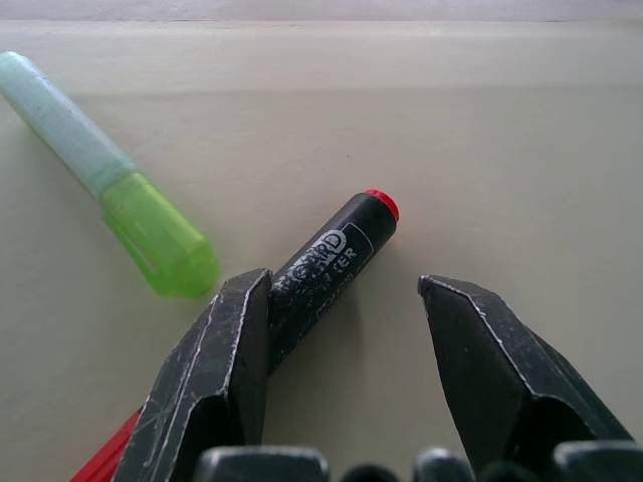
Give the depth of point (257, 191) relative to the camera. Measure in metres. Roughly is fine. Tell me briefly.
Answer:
From the viewpoint of this photo, point (257, 191) is 0.13 m away.
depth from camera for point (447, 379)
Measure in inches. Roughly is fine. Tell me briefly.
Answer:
From the lens, point (447, 379) is about 3 in away.
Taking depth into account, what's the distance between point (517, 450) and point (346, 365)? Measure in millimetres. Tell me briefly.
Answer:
Point (517, 450) and point (346, 365) are 54 mm apart.
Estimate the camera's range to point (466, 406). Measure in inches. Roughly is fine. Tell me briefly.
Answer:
The camera is separated from point (466, 406) by 3 in.
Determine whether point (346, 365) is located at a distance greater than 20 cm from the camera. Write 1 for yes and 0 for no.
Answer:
0
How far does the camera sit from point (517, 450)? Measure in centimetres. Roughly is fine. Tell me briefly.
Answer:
The z-distance from the camera to point (517, 450) is 6 cm.
